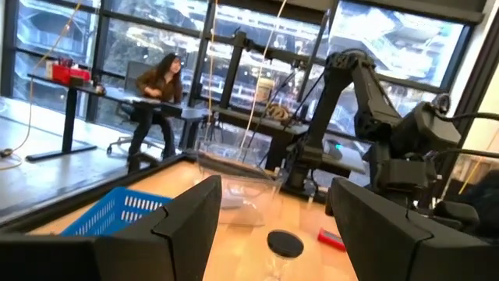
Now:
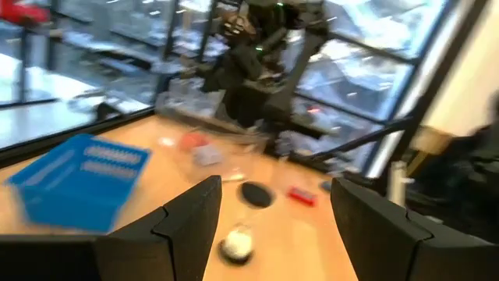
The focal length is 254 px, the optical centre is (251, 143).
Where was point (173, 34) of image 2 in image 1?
[200, 80]
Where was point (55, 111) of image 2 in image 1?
[93, 158]
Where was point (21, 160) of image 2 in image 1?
[67, 213]
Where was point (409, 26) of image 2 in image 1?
[429, 55]
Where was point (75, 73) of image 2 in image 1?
[111, 122]
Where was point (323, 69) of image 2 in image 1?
[344, 103]
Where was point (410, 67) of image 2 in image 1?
[436, 95]
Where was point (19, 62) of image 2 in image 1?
[65, 115]
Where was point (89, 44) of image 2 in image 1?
[124, 96]
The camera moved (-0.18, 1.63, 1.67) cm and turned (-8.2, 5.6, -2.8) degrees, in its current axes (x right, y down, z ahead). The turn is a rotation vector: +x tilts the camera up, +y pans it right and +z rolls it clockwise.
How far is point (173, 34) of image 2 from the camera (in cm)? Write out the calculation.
In image 1: (200, 80)
Lens distortion: small
Without the rotation = (200, 80) rotated by (8.2, -5.6, 2.8) degrees = (175, 34)
Disparity in x = 175 - 173 = 2 px, too small to triangulate
Depth by eye: about 333.0 cm
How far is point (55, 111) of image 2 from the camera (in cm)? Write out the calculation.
In image 1: (93, 158)
Lens distortion: small
Without the rotation = (93, 158) rotated by (8.2, -5.6, 2.8) degrees = (56, 112)
Disparity in x = 56 - 55 = 1 px, too small to triangulate
Depth by eye: about 252.8 cm
